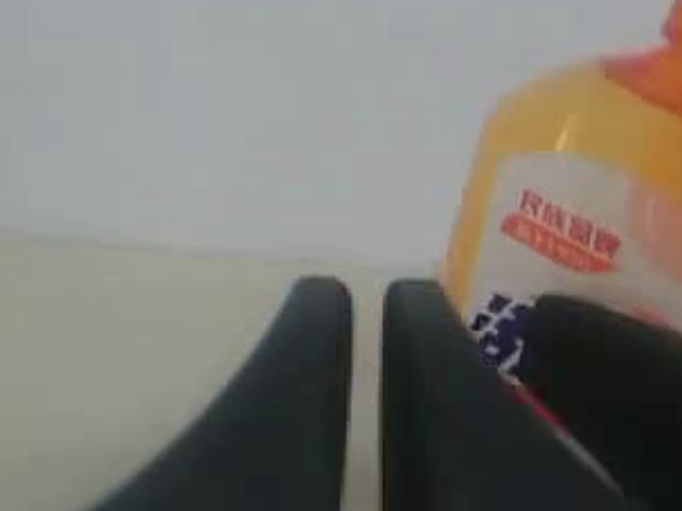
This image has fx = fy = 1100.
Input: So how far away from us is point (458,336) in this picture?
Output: 0.101 meters
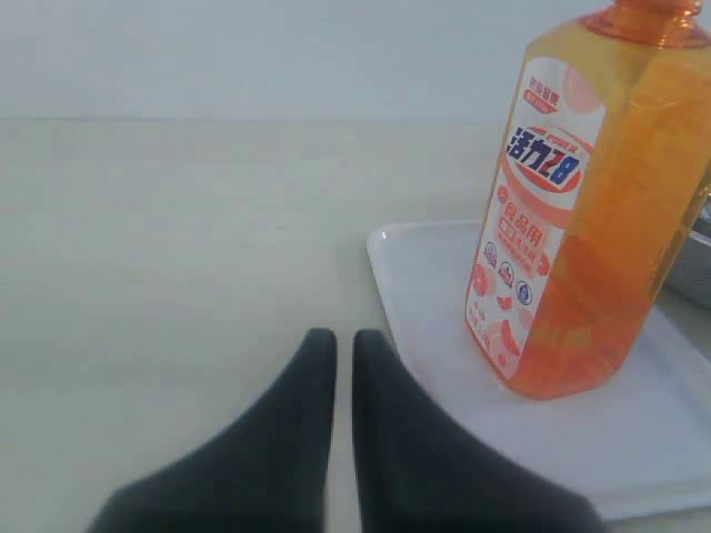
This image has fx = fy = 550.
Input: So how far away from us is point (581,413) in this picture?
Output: 0.305 meters
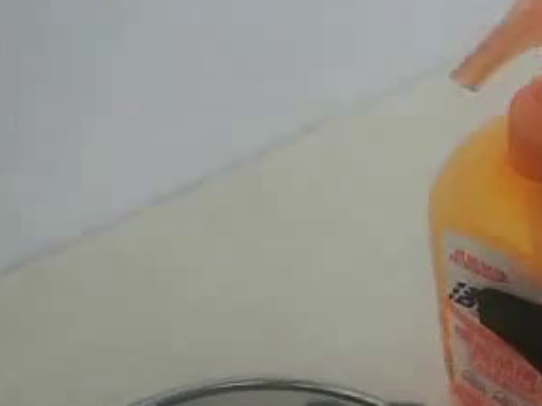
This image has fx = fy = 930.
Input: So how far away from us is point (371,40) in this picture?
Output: 0.733 meters
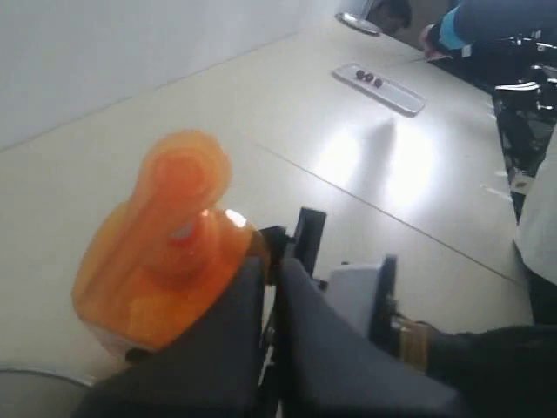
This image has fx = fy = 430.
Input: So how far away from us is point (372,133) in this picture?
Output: 0.884 meters
